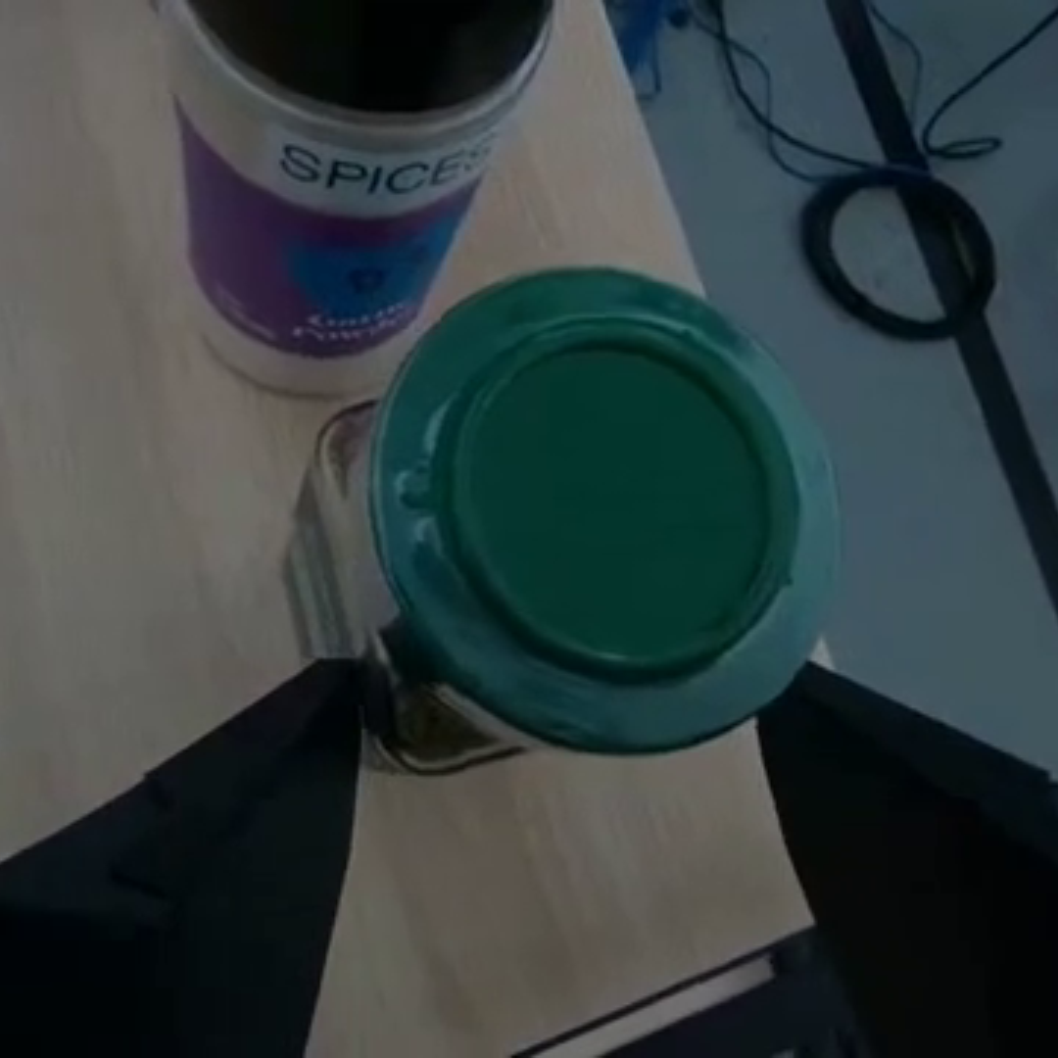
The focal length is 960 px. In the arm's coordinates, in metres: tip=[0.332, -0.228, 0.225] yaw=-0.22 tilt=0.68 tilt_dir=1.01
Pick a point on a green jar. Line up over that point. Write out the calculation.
Green jar: at (565, 545)
Going straight down, the gripper lands at: (565, 698)
Offset right in the image: about -0.011 m
Offset up in the image: about 0.010 m
Image right, in the arm's axes = (cos(yaw), sin(yaw)) = (cos(-0.22), sin(-0.22)) = (0.976, -0.218)
Image up, in the arm's axes = (-sin(yaw), cos(yaw)) = (0.218, 0.976)
Move = offset right * image right + offset up * image up = -0.011 * (0.976, -0.218) + 0.010 * (0.218, 0.976) = (-0.009, 0.012) m
Goal = tip + move = (0.332, -0.228) + (-0.009, 0.012) = (0.323, -0.216) m
Distance to move = sqrt((-0.009)^2 + 0.012^2) = 0.015 m
Lined up already (within 0.02 m)? 0.015 < 0.02, so yes
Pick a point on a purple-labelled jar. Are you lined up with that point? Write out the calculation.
Purple-labelled jar: at (351, 98)
Going straight down, the gripper lands at: (565, 698)
Offset right in the image: about -0.030 m
Offset up in the image: about 0.065 m
Image right, in the arm's axes = (cos(yaw), sin(yaw)) = (cos(-0.22), sin(-0.22)) = (0.976, -0.218)
Image up, in the arm's axes = (-sin(yaw), cos(yaw)) = (0.218, 0.976)
Move = offset right * image right + offset up * image up = -0.030 * (0.976, -0.218) + 0.065 * (0.218, 0.976) = (-0.015, 0.070) m
Goal = tip + move = (0.332, -0.228) + (-0.015, 0.070) = (0.317, -0.158) m
Distance to move = sqrt((-0.015)^2 + 0.070^2) = 0.072 m
Lined up (within 0.02 m)? 0.072 >= 0.02, so no
